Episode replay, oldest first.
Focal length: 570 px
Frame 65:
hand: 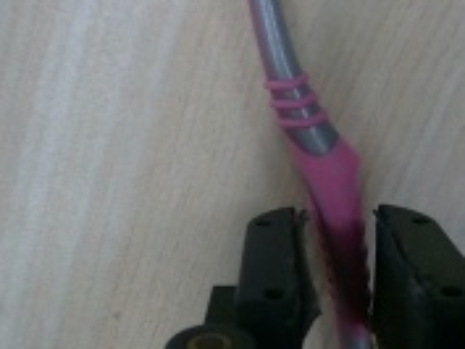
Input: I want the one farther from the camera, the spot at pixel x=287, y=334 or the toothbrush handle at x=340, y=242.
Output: The toothbrush handle at x=340, y=242 is further.
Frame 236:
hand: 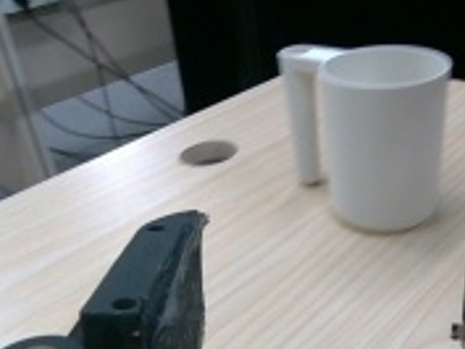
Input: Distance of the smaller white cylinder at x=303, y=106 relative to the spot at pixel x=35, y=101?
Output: Around 1.406 m, point to point.
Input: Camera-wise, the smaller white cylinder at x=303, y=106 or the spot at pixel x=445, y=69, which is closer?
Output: That's the spot at pixel x=445, y=69.
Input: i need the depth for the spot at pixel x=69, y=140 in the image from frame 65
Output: 0.115 m.
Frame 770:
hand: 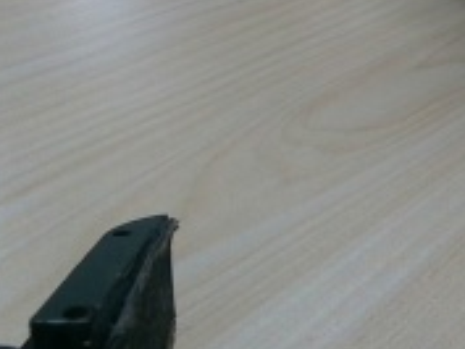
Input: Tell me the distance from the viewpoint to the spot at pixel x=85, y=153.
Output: Maybe 0.199 m.
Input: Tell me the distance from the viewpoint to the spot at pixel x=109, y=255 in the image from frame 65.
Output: That's 0.121 m.
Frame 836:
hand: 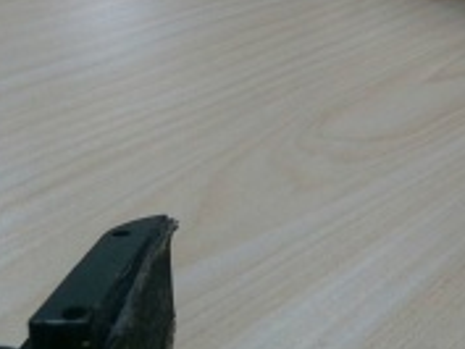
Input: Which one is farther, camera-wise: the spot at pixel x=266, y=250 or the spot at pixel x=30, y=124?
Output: The spot at pixel x=30, y=124 is more distant.
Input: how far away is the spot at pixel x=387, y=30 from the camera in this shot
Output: Roughly 0.293 m from the viewpoint.
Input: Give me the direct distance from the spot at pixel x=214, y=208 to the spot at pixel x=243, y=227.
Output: Just about 0.012 m.
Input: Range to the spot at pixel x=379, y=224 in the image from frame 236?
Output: Close to 0.345 m.
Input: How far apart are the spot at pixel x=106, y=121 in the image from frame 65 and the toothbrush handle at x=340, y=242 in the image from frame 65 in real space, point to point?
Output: It's about 0.051 m.
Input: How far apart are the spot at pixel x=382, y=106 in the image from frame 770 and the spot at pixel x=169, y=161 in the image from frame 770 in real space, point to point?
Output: Close to 0.089 m.
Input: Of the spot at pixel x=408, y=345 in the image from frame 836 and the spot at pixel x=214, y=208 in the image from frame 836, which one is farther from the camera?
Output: That's the spot at pixel x=214, y=208 in the image from frame 836.
